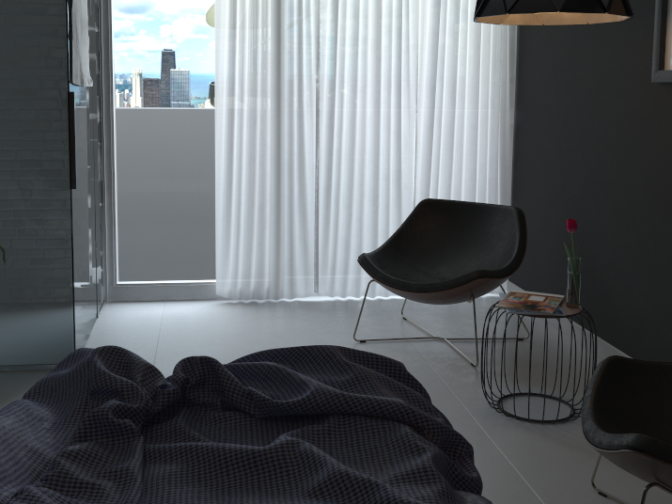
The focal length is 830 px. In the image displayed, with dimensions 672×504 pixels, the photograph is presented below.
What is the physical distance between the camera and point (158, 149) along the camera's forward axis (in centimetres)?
495

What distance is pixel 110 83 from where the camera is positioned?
188 inches

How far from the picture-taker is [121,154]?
194 inches

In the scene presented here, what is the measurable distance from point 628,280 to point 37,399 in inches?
109

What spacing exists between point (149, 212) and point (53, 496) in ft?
11.7

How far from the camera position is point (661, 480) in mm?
2118

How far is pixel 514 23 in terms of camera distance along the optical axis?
344 cm

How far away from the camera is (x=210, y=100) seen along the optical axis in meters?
4.94

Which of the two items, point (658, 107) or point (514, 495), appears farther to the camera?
point (658, 107)

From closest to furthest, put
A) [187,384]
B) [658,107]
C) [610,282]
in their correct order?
[187,384] → [658,107] → [610,282]

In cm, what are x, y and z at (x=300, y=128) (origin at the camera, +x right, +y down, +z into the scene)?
(-21, -74, 490)

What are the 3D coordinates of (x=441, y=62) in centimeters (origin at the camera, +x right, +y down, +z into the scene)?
(64, -115, 500)

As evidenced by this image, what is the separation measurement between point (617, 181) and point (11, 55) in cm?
281

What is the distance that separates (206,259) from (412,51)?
179cm

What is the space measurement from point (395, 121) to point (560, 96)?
3.33 feet

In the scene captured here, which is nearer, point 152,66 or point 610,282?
point 610,282

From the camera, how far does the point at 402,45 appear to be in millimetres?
4966

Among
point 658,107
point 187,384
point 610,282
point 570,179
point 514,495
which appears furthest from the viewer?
point 570,179

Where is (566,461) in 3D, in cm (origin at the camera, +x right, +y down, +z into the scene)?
(81, 73, 301)

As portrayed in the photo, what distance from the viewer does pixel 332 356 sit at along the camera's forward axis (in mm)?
2074

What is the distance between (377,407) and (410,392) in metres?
0.24

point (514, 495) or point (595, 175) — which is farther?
point (595, 175)

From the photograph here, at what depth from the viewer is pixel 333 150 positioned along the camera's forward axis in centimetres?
500
